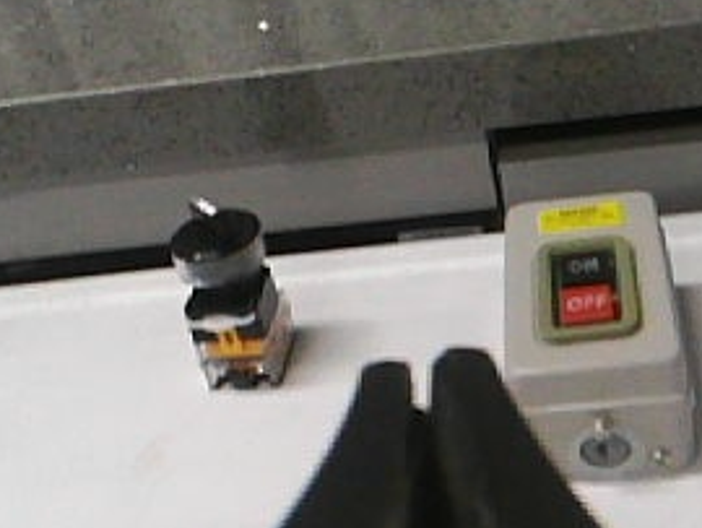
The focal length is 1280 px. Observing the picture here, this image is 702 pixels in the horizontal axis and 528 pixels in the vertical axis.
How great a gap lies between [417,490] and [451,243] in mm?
475

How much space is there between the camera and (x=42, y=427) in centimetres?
51.9

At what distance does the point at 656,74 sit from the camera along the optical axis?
19.66 inches

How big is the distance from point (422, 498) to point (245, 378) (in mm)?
419

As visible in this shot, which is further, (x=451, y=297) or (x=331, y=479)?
(x=451, y=297)

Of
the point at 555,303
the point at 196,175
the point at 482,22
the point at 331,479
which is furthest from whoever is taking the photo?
the point at 196,175

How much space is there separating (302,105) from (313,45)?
2.9 centimetres

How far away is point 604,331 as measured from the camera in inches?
16.17

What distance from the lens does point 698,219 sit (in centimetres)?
54.1

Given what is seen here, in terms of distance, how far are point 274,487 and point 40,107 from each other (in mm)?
193

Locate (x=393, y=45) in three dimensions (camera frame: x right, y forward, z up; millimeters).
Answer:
(17, 520, 90)

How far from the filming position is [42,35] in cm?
60.4

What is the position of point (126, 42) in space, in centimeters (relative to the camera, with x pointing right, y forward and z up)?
(-10.2, 57.8, 10.0)

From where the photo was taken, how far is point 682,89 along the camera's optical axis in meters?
0.502

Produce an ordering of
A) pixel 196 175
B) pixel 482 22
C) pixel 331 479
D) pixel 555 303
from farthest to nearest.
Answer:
pixel 196 175 > pixel 482 22 > pixel 555 303 > pixel 331 479

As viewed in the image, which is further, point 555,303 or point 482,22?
point 482,22

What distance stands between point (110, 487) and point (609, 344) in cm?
19.1

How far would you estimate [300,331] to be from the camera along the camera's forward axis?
532mm

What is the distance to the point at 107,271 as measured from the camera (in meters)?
0.606

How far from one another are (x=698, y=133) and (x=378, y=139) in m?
0.135

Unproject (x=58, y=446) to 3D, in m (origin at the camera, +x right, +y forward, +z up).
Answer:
(-0.110, 0.506, -0.068)

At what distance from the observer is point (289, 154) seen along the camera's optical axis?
556 millimetres

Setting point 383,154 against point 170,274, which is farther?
point 170,274
